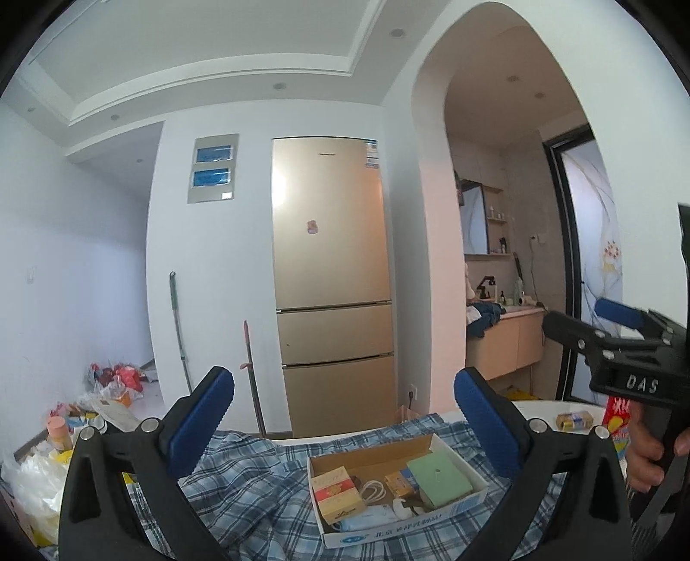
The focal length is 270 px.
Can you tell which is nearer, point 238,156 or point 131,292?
point 238,156

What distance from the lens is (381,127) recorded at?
175.0cm

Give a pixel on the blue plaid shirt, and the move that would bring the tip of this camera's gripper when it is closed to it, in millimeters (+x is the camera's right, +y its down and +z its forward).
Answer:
[258,483], offset (-139, 277, 200)

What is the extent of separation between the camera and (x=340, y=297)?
1.168 meters

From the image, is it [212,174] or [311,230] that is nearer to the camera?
[311,230]

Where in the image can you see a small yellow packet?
(571, 420)

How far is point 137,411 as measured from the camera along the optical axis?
167.7cm

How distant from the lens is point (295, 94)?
1.543 meters

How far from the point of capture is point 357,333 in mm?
1186

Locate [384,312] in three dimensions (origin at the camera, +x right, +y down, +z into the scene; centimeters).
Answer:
(18.3, 9.7, 121.3)

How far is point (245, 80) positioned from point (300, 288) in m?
1.507

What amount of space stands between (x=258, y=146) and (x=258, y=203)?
431mm

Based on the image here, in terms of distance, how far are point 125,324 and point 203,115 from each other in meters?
2.548

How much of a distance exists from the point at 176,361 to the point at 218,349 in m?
0.338

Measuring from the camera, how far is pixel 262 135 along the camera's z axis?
1.557m

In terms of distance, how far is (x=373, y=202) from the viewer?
1198mm

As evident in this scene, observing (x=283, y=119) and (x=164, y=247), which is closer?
(x=164, y=247)

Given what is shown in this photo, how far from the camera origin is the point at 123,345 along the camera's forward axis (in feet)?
7.584

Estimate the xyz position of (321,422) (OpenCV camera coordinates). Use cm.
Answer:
(-11.3, 62.4, 115.4)
